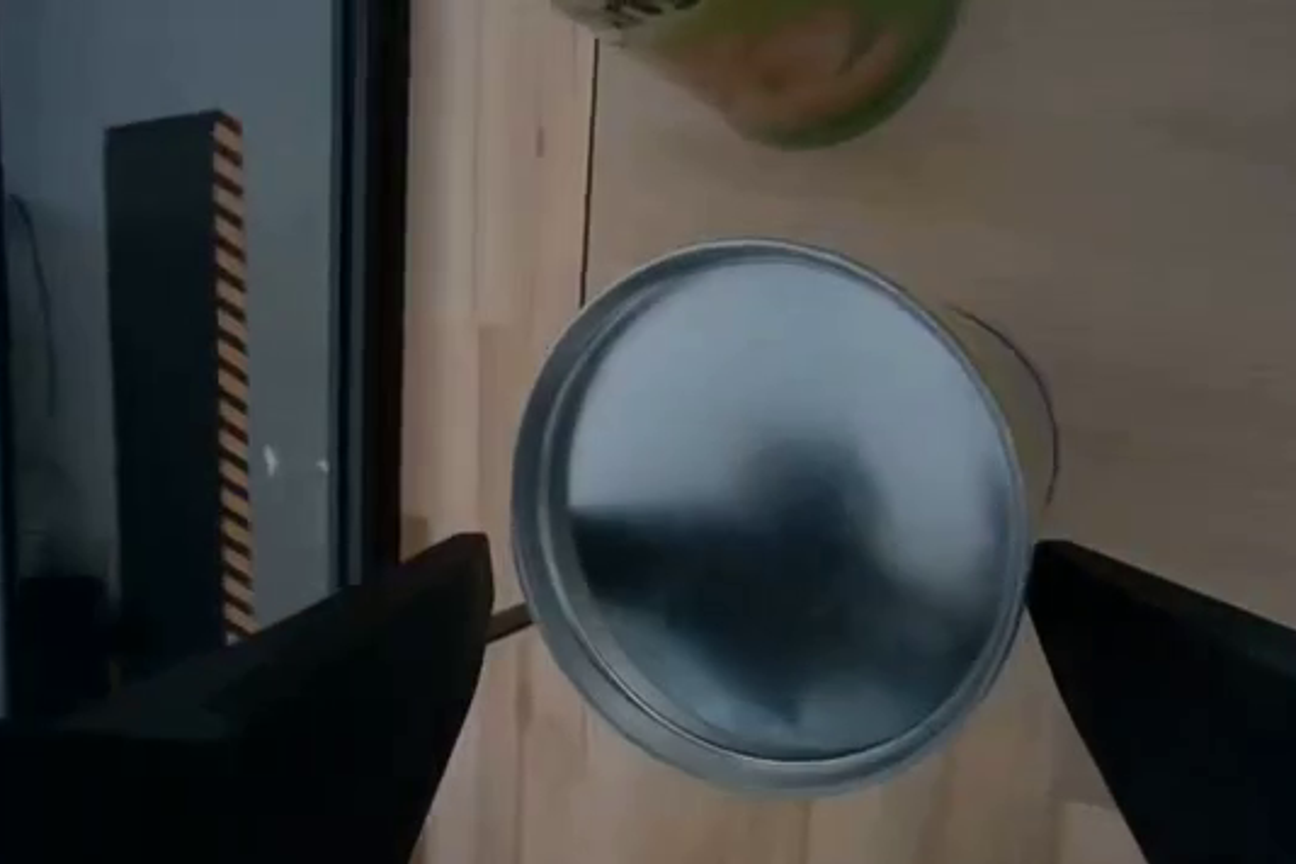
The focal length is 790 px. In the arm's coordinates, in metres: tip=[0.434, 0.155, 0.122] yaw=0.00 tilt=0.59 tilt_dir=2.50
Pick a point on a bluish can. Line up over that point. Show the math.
Bluish can: pixel (775, 496)
Spot straight below the gripper: (782, 581)
Gap right in the picture: about 0.000 m
Gap up in the picture: about 0.012 m
Picture right, in the arm's axes = (cos(yaw), sin(yaw)) = (cos(0.00), sin(0.00)) = (1.000, 0.000)
Picture up, in the arm's axes = (-sin(yaw), cos(yaw)) = (0.000, 1.000)
Move = gap right * picture right + gap up * picture up = 0.000 * (1.000, 0.000) + 0.012 * (0.000, 1.000) = (0.000, 0.012) m
Goal = tip + move = (0.434, 0.155) + (0.000, 0.012) = (0.434, 0.167) m
Distance to move = sqrt(0.000^2 + 0.012^2) = 0.012 m
Lined up to begin with (within 0.02 m)? 0.012 < 0.02, so yes
